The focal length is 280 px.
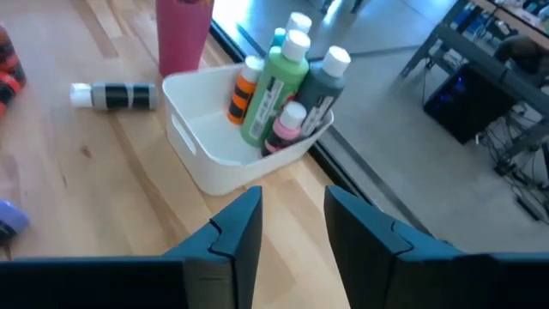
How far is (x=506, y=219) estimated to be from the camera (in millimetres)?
1868

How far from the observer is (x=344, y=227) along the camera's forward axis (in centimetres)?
8.9

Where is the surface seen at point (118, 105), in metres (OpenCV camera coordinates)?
(-0.196, -0.060, 0.354)

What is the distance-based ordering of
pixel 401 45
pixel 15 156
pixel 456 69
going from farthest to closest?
1. pixel 401 45
2. pixel 456 69
3. pixel 15 156

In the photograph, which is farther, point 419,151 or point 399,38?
point 399,38

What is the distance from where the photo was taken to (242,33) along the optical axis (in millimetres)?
2292

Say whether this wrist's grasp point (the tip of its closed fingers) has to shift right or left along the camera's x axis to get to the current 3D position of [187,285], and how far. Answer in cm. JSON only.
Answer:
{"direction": "left", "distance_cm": 2.1}

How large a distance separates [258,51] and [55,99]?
1988mm

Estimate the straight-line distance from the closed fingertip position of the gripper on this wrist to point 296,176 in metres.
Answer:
0.29

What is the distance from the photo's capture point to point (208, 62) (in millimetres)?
499

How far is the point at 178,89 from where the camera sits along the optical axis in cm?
34.2

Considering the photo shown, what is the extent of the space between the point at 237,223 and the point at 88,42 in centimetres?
49.1

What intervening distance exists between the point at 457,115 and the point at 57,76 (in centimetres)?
259.6

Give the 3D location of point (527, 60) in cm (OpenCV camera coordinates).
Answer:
(249.0, -89.0, 269.6)

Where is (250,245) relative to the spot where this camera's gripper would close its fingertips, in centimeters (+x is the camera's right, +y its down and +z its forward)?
(-1.7, 0.7, -3.1)

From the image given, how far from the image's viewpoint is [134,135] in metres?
0.35

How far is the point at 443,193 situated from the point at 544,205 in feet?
3.15

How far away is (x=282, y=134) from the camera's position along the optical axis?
33.9 centimetres

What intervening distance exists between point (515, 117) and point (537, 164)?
1.436 feet

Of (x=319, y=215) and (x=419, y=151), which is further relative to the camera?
(x=419, y=151)

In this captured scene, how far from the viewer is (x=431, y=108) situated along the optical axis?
2394 mm

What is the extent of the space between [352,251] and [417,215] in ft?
5.89

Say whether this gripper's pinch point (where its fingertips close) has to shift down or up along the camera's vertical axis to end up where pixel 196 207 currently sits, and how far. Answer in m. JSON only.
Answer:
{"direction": "down", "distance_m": 0.045}

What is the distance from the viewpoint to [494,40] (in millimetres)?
3156

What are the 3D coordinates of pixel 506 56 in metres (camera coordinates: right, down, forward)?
(2.378, -0.972, 2.808)

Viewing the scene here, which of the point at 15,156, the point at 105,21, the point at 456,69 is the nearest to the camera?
the point at 15,156

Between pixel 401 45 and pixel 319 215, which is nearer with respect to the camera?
pixel 319 215
